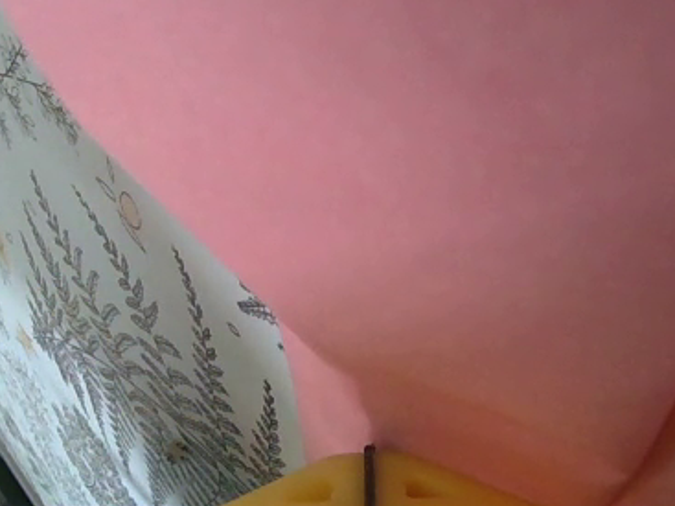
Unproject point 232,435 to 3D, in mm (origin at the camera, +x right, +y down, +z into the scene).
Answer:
(-19, 34, 136)

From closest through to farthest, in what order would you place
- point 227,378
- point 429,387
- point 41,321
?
point 429,387 < point 227,378 < point 41,321

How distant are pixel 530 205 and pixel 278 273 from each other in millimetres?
45

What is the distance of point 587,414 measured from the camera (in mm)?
64

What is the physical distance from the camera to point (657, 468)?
61mm

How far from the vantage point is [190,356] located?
0.453 feet

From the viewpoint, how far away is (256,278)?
0.337 feet

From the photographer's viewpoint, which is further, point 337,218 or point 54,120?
point 54,120

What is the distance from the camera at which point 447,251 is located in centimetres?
6.9

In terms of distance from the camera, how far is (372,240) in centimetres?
7.8

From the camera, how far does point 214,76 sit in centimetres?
9.2

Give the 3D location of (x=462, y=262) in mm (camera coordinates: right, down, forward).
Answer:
(12, 1, 68)

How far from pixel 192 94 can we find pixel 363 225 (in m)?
0.035

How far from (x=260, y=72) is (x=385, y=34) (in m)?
0.022

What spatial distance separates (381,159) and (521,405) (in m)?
0.028

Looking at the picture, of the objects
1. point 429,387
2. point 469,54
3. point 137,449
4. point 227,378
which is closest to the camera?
point 469,54

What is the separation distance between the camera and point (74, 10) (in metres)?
0.118

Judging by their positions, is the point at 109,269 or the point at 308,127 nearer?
the point at 308,127

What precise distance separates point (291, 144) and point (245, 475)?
78mm

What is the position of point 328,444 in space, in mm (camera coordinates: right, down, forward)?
(-1, 27, 105)

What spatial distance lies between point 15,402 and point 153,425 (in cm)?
19.2

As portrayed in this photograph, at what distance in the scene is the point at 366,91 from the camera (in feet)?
0.232

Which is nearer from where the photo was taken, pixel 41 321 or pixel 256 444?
pixel 256 444
